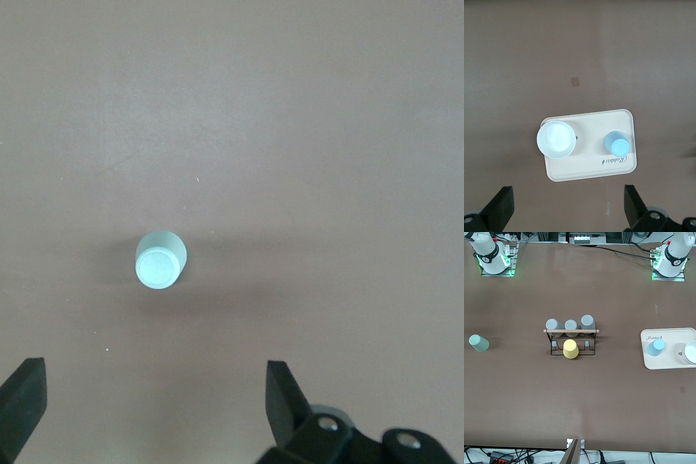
**Is the mint-green cup at pixel [160, 261] beyond where the jaws end up after a 0.1 m advance along their pointing direction?**
Yep

